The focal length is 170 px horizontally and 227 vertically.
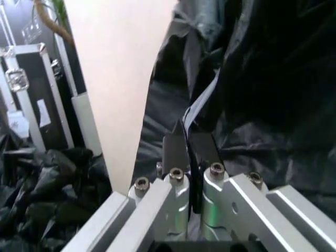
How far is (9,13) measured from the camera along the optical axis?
1.453 m

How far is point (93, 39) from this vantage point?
581mm

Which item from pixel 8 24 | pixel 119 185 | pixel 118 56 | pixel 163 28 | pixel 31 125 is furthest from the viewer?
pixel 8 24

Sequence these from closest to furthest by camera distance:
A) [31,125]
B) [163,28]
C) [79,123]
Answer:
[163,28], [31,125], [79,123]

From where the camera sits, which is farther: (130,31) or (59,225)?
(59,225)

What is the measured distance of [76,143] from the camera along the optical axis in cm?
110.1

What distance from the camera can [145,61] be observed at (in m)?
0.491

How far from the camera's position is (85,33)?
0.593 metres

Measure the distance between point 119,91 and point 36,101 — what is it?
0.620 metres

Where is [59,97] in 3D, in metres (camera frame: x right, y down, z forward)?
(-0.612, -0.128, 0.980)

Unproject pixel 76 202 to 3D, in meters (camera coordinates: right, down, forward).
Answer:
(-0.348, 0.221, 0.661)

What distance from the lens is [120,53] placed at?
20.90 inches

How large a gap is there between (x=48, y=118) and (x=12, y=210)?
45.5 cm

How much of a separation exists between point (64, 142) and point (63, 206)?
461mm

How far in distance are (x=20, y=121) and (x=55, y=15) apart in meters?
0.506

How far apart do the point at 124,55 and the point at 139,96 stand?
0.340 ft

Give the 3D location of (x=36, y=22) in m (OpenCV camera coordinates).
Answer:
(-0.974, -0.591, 1.277)

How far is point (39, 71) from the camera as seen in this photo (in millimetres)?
909

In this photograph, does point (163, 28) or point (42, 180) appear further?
point (42, 180)

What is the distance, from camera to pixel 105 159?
0.721 metres

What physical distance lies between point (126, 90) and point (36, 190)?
0.393 meters

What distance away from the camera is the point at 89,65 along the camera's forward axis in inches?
24.71

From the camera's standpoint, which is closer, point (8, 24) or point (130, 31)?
point (130, 31)
